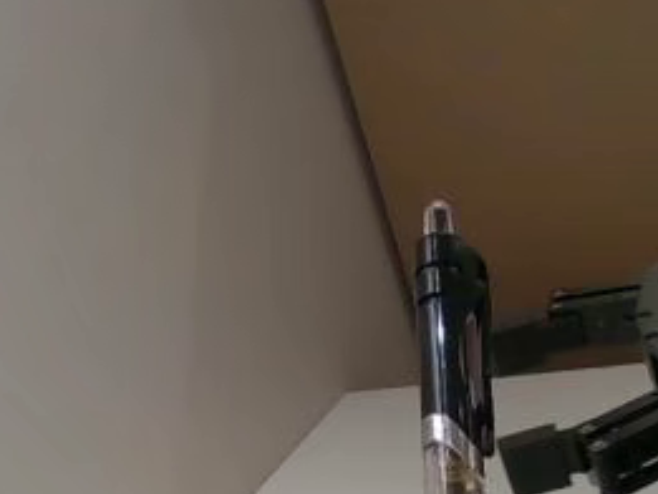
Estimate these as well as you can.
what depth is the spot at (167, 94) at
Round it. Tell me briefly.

The spot at (167, 94) has a depth from the camera of 73 cm.

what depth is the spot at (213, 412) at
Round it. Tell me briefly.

The spot at (213, 412) has a depth from the camera of 73 cm.

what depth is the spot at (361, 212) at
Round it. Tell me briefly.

The spot at (361, 212) has a depth from the camera of 94 cm.

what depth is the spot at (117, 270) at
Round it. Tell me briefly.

The spot at (117, 270) has a depth from the camera of 67 cm.

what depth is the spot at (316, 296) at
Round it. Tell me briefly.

The spot at (316, 296) has a depth from the camera of 87 cm.

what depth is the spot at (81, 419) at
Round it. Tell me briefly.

The spot at (81, 419) has a depth from the camera of 62 cm.

